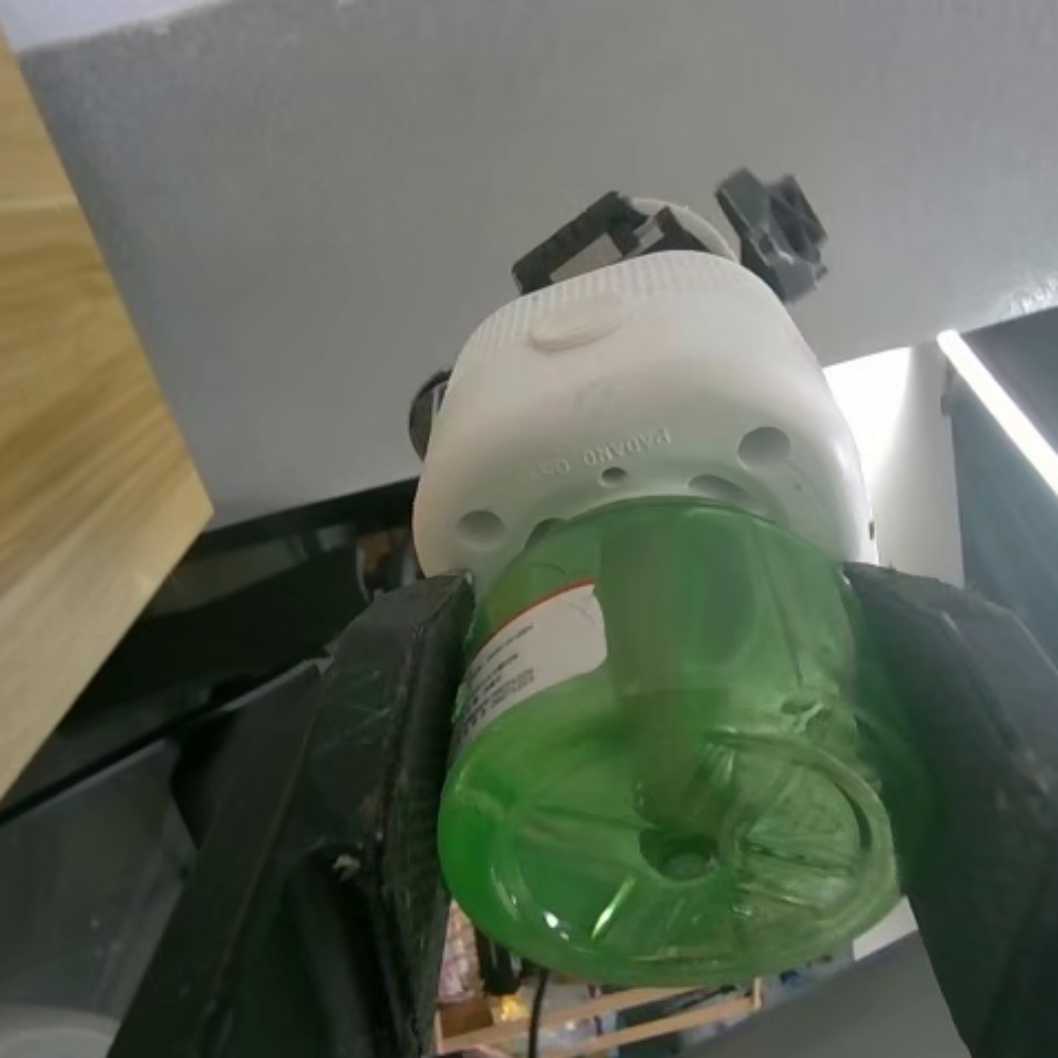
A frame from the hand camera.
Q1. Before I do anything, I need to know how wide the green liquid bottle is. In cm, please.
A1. about 4.0 centimeters

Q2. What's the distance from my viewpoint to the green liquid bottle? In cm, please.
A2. about 7.1 centimeters

